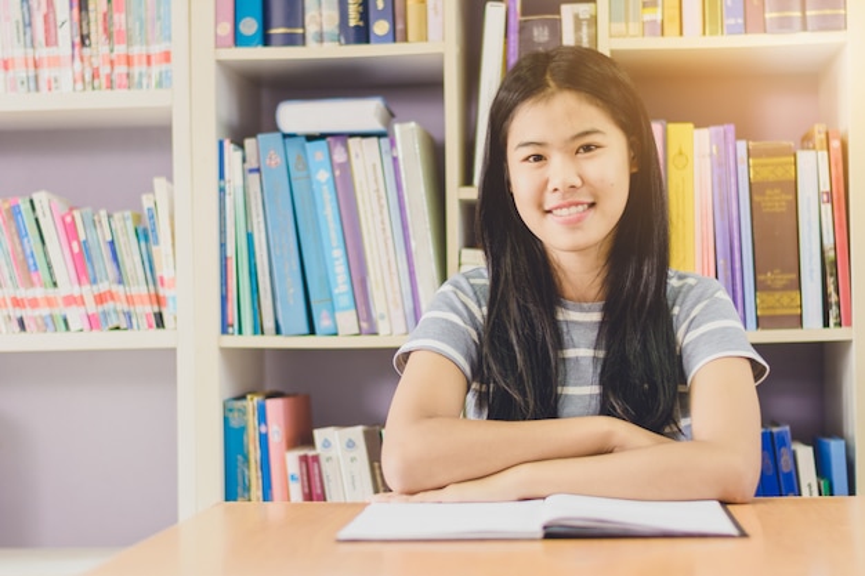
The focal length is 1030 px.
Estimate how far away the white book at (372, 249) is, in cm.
183.1
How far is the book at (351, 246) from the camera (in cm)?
183.5
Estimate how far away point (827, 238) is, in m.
1.776
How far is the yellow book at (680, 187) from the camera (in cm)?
180.2
